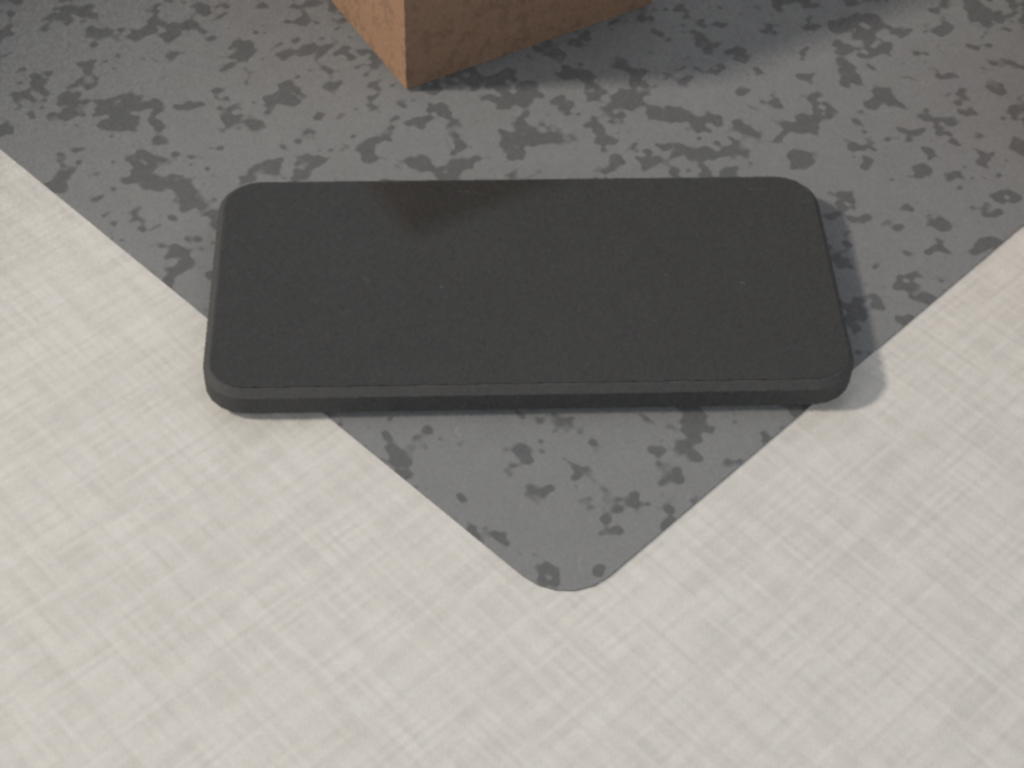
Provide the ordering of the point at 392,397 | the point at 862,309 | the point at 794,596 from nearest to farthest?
the point at 794,596 → the point at 392,397 → the point at 862,309

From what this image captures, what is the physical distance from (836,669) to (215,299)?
16.5 cm

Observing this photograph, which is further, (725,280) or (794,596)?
(725,280)

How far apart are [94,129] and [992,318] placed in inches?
9.23

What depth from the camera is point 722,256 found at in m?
0.43

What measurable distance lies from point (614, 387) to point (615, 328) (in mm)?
18

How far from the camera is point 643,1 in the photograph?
507mm

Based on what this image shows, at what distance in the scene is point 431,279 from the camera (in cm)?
42.3

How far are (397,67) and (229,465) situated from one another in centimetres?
13.8

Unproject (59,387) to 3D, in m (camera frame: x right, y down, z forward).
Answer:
(-0.104, 0.001, 0.410)

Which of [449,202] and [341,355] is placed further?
[449,202]

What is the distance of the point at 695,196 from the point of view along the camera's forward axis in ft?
1.46

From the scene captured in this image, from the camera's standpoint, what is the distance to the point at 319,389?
0.40 metres

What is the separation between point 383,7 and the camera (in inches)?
18.65

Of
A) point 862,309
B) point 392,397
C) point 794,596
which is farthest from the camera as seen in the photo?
point 862,309

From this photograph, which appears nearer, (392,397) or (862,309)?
(392,397)

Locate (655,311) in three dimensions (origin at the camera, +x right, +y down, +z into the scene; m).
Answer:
(0.034, -0.017, 0.418)

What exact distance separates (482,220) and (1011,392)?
13.2 cm

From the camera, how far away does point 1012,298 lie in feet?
1.43

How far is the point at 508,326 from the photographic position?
413 millimetres

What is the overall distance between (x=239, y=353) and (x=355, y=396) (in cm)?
2.9

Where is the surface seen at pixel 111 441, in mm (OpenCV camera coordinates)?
(-90, 13, 399)

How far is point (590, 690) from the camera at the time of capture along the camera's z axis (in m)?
0.36
